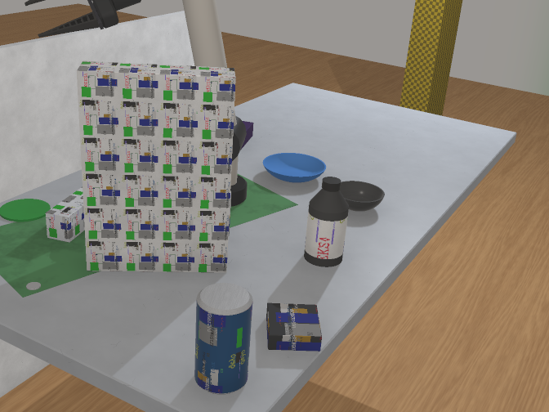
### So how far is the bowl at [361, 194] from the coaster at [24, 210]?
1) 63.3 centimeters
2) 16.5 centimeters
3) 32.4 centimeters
1) 63.3 centimeters

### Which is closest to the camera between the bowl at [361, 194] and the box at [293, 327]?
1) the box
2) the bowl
1) the box

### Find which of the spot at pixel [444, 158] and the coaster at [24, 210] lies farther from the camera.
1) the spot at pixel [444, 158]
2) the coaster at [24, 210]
1) the spot at pixel [444, 158]

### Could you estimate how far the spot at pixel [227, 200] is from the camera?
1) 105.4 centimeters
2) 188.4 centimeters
1) 105.4 centimeters

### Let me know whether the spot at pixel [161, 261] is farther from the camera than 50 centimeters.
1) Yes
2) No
1) Yes

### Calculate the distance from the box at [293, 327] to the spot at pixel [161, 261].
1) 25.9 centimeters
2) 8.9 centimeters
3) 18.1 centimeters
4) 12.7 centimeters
1) 25.9 centimeters

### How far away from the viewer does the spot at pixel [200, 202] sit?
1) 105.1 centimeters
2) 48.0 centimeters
1) 105.1 centimeters

